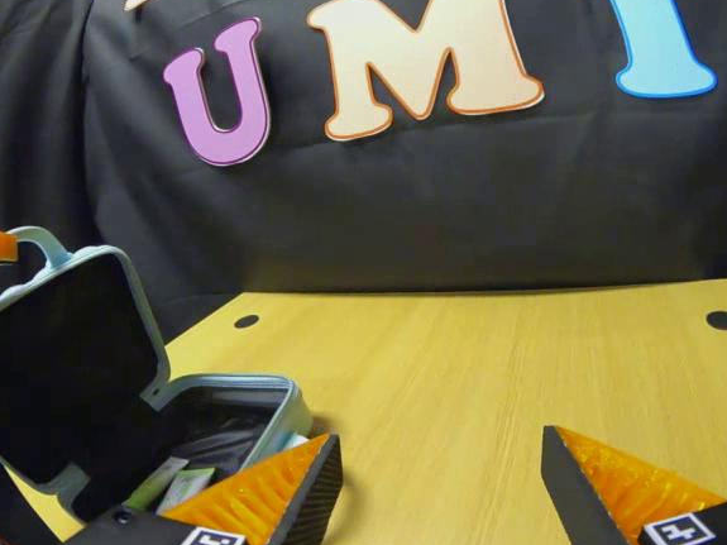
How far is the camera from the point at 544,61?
0.497 meters

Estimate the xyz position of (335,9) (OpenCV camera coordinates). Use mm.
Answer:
(-73, -516, 566)

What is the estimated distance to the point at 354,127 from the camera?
0.639 meters

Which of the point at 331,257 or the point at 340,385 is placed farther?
the point at 331,257

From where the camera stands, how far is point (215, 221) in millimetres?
819

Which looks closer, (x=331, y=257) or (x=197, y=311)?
(x=331, y=257)

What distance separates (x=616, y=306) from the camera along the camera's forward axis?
1.822 ft

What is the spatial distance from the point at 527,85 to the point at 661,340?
479 mm

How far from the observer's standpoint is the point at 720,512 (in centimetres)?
5.1

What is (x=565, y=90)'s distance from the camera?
0.502 meters

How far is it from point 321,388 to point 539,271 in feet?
1.372

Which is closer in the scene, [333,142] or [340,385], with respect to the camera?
[340,385]

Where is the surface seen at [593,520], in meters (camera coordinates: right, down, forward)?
(0.058, 0.078, 0.076)

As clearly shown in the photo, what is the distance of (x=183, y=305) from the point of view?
974mm

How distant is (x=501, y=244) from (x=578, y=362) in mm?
268

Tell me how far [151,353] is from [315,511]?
445 mm

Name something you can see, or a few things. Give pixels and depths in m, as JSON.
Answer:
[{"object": "wooden table", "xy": [588, 382], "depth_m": 0.421}, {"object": "pale blue suitcase", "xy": [233, 398], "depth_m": 0.470}]

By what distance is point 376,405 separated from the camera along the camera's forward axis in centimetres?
48.6
